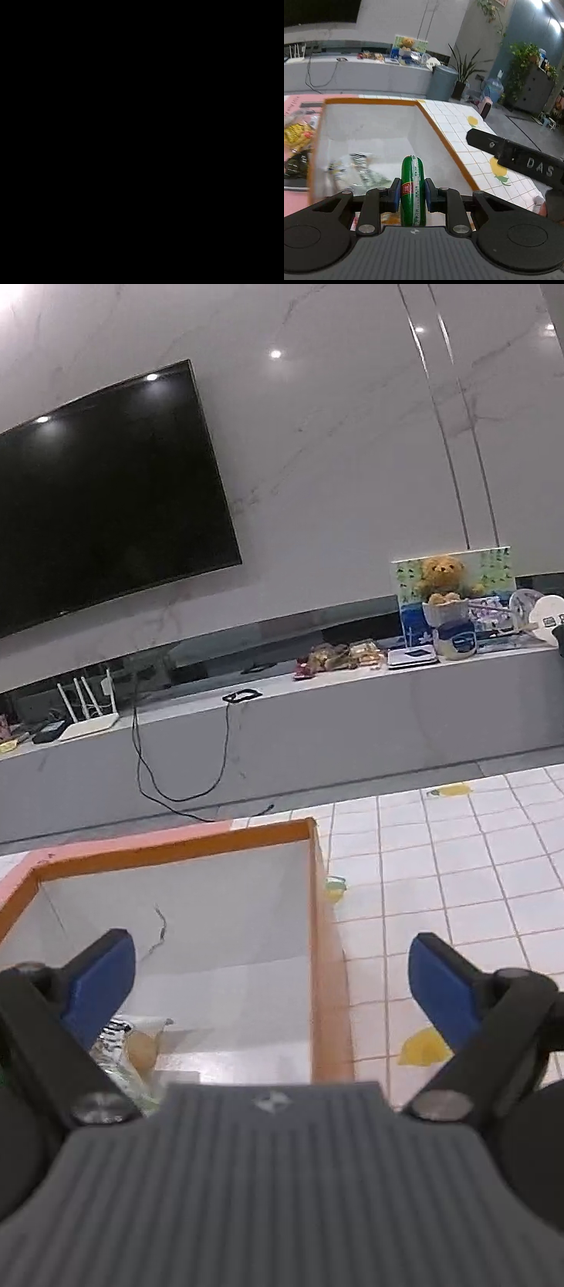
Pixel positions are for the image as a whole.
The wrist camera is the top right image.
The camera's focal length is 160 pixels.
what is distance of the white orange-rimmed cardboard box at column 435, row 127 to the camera 0.293 m.
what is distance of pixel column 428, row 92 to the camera 1.679 m.
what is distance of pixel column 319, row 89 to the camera 1.272 m.
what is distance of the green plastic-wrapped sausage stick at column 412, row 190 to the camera 0.122 m.
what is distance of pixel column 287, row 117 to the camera 0.299 m.
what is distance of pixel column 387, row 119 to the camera 0.363 m.
